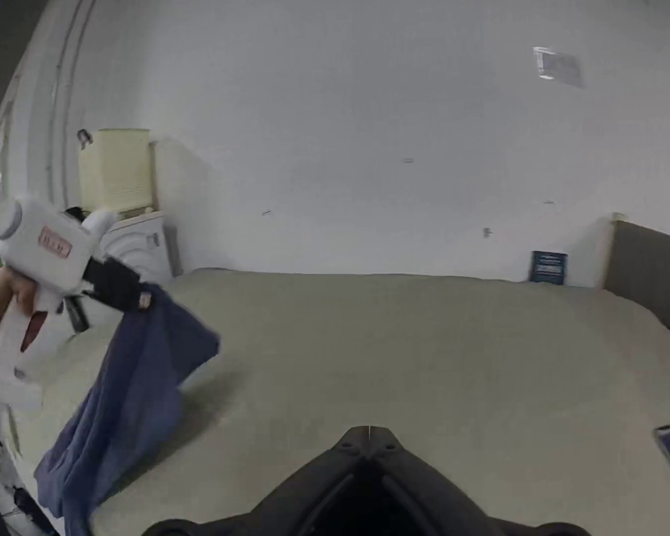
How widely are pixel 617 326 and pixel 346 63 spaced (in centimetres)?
138.2

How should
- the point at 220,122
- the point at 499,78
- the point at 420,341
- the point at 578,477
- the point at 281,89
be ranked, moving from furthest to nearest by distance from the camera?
the point at 220,122 > the point at 281,89 > the point at 499,78 > the point at 420,341 > the point at 578,477

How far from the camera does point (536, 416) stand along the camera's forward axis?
1.079ft

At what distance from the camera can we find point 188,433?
1.206ft

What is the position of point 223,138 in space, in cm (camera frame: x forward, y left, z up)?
(126.1, 56.2, 64.7)

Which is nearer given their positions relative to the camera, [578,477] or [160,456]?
[578,477]

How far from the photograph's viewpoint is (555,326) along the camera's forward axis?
1.929ft

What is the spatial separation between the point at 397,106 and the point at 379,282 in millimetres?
720

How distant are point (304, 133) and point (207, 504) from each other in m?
1.257

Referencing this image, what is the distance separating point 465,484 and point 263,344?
0.513m

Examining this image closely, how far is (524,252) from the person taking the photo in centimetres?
101.0

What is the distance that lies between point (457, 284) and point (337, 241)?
1.773ft

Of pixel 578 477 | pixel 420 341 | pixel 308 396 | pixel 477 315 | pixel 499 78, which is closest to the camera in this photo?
pixel 578 477

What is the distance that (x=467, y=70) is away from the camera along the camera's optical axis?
0.889 m

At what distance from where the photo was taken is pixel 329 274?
118.5 cm

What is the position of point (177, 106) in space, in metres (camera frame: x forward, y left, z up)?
(1.283, 0.899, 0.924)

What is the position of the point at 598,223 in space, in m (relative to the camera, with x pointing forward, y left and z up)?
(0.861, -1.135, 0.249)

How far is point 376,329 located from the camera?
2.208 feet

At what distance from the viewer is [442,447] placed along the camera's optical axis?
31.8 centimetres

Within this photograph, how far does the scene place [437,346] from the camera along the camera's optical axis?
572 millimetres

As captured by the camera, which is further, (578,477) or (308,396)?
(308,396)

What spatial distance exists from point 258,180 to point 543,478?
139.7 cm
